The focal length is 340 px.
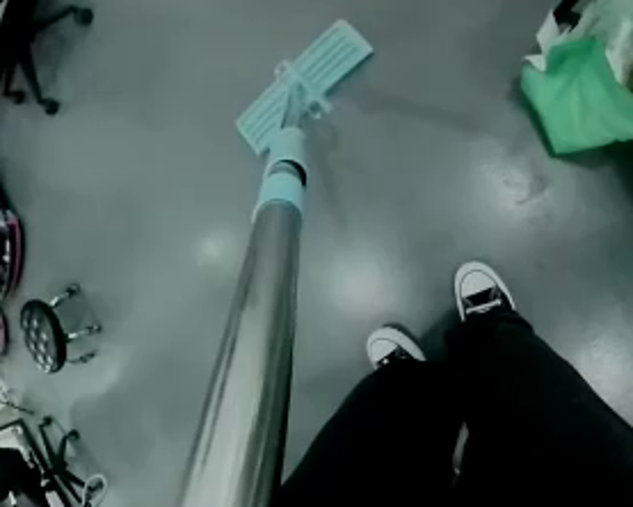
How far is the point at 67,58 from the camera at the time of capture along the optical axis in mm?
1132

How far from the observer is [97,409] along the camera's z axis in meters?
1.34

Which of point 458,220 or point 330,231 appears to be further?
point 330,231

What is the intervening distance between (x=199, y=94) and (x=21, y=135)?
3.683ft

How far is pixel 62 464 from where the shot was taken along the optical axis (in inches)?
58.00

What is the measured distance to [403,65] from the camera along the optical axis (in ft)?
2.48

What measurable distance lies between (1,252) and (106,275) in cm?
79.4

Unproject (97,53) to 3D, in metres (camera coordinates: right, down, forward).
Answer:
(-0.714, -0.784, 1.072)

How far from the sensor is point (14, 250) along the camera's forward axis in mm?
1350

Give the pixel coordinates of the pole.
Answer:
[243,341]

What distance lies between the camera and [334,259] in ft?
2.75

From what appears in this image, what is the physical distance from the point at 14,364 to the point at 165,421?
162.3 centimetres

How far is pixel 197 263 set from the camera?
3.285ft

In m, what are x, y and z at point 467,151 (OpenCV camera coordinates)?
(0.303, -0.208, 0.730)

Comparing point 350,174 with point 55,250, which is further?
point 55,250

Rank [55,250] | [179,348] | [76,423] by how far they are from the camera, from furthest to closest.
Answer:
[76,423]
[55,250]
[179,348]

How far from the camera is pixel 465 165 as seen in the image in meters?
0.73

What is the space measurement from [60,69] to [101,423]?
5.486ft
